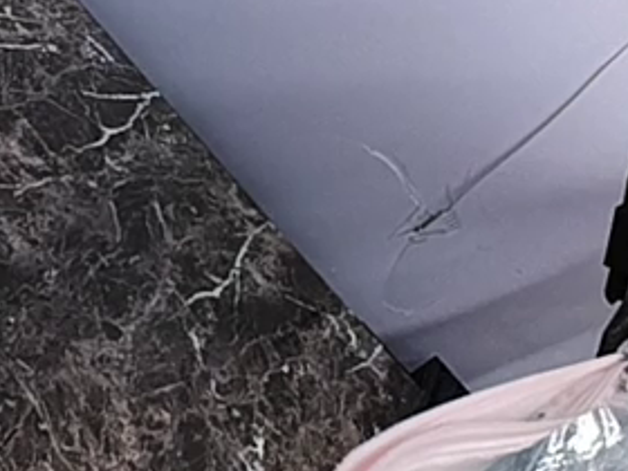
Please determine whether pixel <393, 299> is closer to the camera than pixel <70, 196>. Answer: No
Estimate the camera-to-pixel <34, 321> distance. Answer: Close to 0.459 m.
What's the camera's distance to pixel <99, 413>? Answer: Depth: 0.455 m.
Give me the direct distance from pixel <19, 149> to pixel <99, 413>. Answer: It comes to 0.218 m.
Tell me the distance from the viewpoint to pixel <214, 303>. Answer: Maybe 0.614 m.
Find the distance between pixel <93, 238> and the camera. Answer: Roughly 0.553 m.
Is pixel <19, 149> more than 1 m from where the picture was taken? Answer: No
